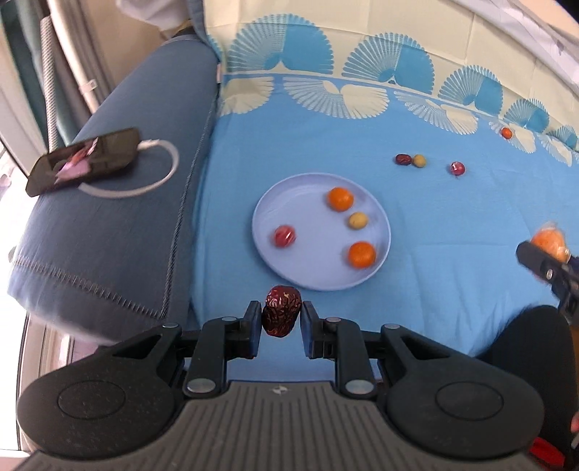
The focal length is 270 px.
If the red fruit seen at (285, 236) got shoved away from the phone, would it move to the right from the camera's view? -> yes
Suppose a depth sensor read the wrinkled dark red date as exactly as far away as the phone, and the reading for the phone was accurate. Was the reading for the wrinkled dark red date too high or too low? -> too high
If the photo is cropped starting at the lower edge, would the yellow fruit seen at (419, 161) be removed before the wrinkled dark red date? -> no
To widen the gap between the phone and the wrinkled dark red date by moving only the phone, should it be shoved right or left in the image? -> left
